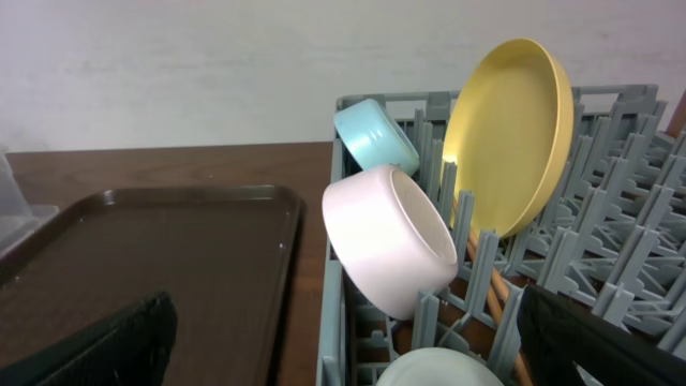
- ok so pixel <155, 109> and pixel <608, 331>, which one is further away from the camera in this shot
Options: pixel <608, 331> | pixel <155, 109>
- pixel <155, 109>
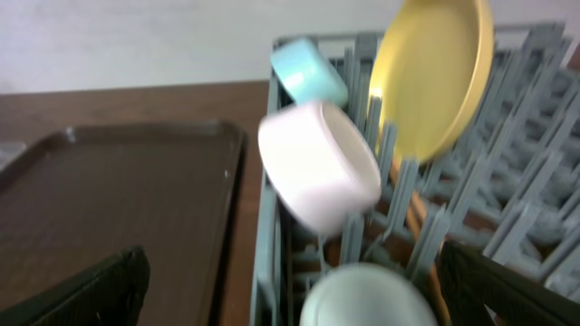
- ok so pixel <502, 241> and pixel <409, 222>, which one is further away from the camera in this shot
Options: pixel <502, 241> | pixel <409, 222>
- pixel <409, 222>
